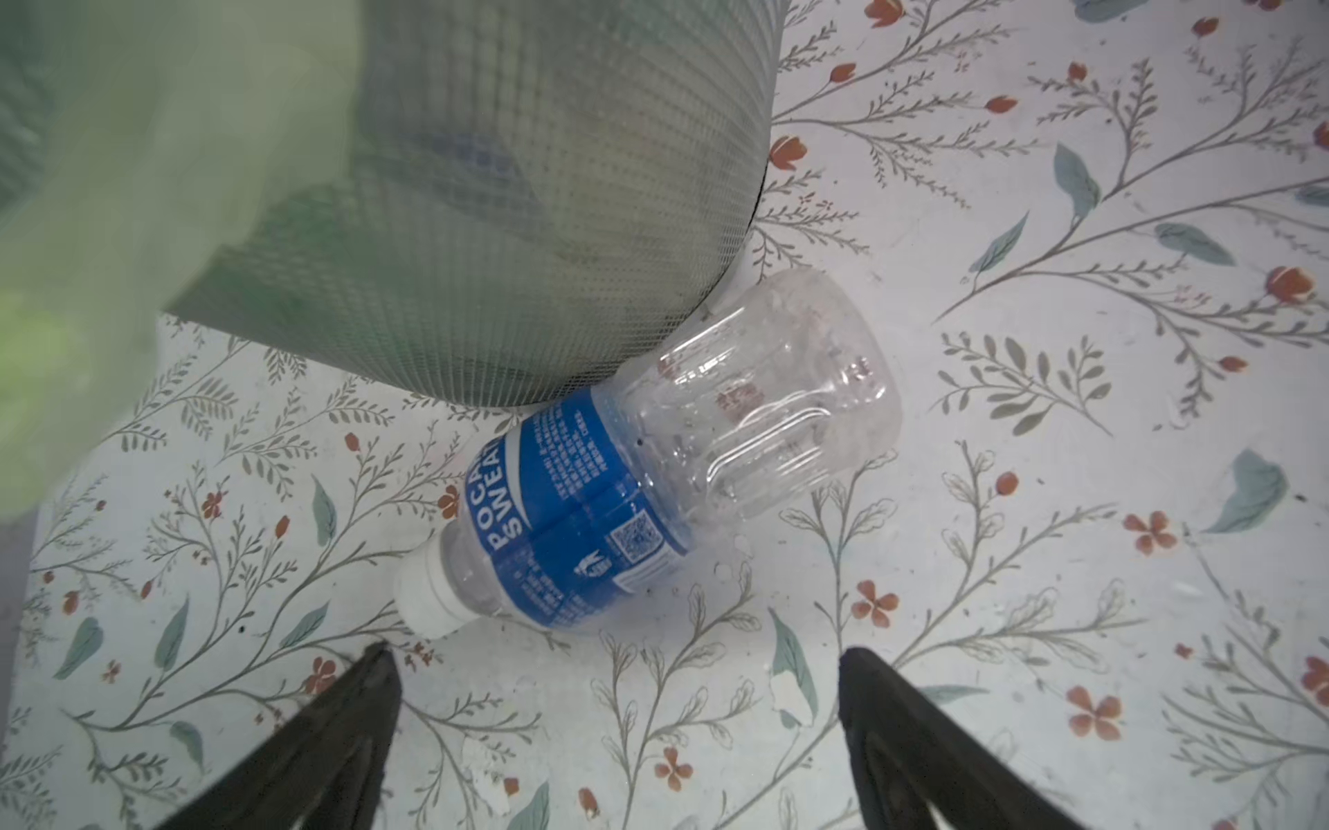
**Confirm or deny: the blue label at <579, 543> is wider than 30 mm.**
yes

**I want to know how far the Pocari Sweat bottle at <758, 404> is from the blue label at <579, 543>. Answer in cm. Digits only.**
9.1

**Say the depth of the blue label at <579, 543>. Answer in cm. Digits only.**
12.3

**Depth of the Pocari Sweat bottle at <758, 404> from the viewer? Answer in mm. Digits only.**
179

